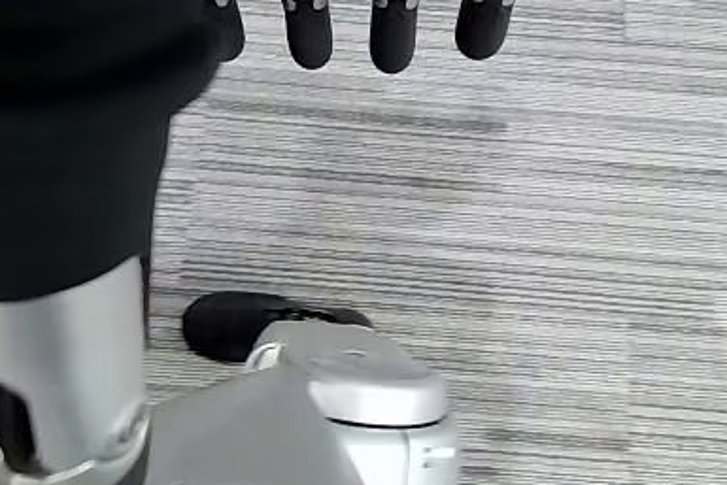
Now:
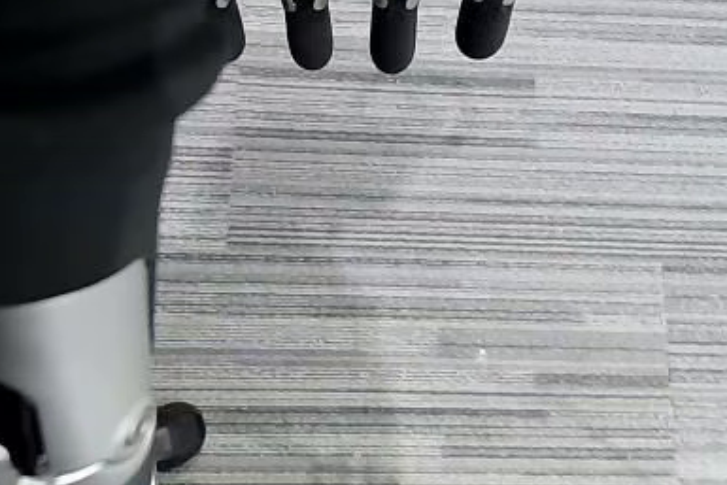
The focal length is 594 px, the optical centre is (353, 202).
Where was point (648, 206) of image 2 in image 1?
[617, 259]
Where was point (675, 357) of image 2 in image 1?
[636, 420]
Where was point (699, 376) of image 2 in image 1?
[661, 442]
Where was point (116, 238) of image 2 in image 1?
on the gripper
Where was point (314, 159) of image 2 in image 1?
[275, 195]
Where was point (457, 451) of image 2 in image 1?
out of view
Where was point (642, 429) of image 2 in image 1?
out of view
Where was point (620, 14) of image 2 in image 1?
[599, 59]
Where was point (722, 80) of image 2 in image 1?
[704, 131]
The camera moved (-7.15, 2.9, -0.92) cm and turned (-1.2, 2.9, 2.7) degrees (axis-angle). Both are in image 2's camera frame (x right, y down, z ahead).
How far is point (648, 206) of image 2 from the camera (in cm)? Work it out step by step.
Match in image 1: (617, 259)
Lens distortion: small
Corrected for the turn = (617, 259) rotated by (1.2, -2.9, -2.7) degrees = (583, 234)
Shift in x = 583 - 648 = -65 px
Pixels from centre = 583 - 353 = 230 px
Depth = (focal length * move right - pixels from centre * move ahead) / shift = (594 * (-7.15) - 230 * (-0.92)) / (-65) = (-4247.1 - (-211.6)) / (-65) = -4035.5 / (-65) = 62.1 cm
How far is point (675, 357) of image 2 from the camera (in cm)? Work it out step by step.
Match in image 1: (636, 420)
Lens distortion: small
Corrected for the turn = (636, 420) rotated by (1.2, -2.9, -2.7) degrees = (607, 389)
Shift in x = 607 - 675 = -68 px
Pixels from centre = 607 - 353 = 254 px
Depth = (focal length * move right - pixels from centre * move ahead) / shift = (594 * (-7.15) - 254 * (-0.92)) / (-68) = (-4247.1 - (-233.68)) / (-68) = -4013.42 / (-68) = 59.0 cm
